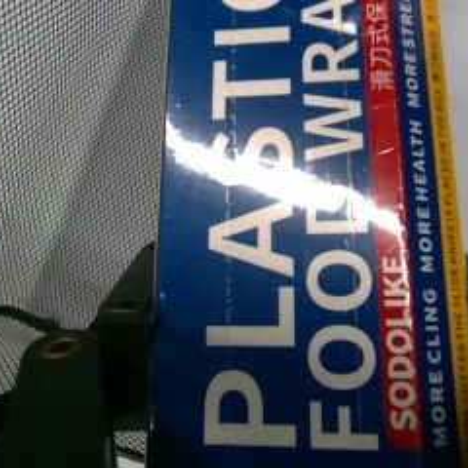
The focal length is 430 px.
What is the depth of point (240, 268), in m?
0.076
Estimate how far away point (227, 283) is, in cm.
7.6
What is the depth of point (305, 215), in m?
0.077
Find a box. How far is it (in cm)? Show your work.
Pixel: (314, 353)
Edge pixels: (160, 234), (459, 234)
Size in the image = 459 − 160 = 299 px
True size ≈ 5.4 cm
Distance = focal length × true size ÷ size in the image = 430 × 5.4 ÷ 299 = 7.8 cm
